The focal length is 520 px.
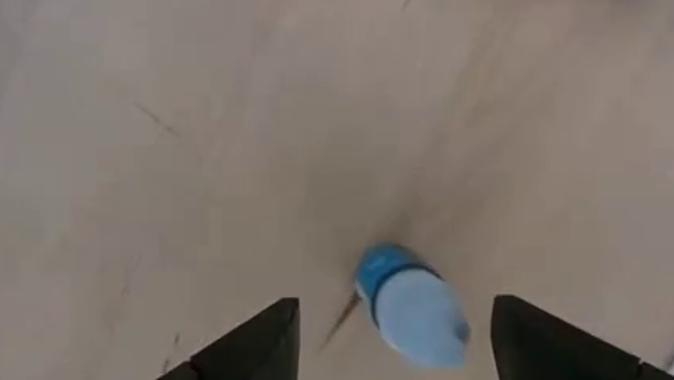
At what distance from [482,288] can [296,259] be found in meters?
0.052

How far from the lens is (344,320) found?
136mm

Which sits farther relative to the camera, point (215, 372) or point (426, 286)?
point (426, 286)

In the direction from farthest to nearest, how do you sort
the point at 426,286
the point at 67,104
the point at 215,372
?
the point at 67,104
the point at 426,286
the point at 215,372

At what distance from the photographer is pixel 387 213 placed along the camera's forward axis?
5.29 inches

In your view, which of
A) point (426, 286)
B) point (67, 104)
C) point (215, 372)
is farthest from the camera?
point (67, 104)

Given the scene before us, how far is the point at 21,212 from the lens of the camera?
12.6cm

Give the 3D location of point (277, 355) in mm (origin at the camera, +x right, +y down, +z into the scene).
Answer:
(-9, 26, 80)

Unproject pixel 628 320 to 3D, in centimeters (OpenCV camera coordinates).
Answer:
(8.6, 3.8, 14.4)

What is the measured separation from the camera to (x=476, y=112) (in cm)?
13.4

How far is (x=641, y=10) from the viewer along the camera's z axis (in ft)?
0.444

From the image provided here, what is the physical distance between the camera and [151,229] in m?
0.129

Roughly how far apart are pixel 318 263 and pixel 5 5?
0.093 meters

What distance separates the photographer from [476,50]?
132mm

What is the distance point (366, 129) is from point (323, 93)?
1.4 cm

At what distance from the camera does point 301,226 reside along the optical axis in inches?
5.22

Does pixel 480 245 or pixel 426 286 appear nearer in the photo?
pixel 426 286

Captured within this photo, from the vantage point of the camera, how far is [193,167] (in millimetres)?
129

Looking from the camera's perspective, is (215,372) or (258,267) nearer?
(215,372)

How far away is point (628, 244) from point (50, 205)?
0.503 ft

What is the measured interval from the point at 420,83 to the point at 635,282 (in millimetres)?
85

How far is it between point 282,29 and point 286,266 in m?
0.058

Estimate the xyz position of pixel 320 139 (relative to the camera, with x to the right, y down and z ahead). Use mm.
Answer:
(-4, -12, 131)
